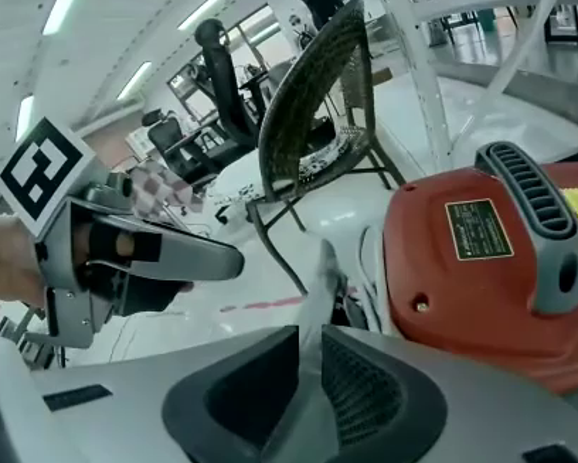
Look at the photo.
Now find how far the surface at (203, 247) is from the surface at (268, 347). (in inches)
3.6
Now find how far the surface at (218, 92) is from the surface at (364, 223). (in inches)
38.4
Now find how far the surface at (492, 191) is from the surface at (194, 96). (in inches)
223.5
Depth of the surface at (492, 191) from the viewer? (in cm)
13.3
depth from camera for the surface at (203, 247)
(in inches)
5.9
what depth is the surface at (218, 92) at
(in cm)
97.8
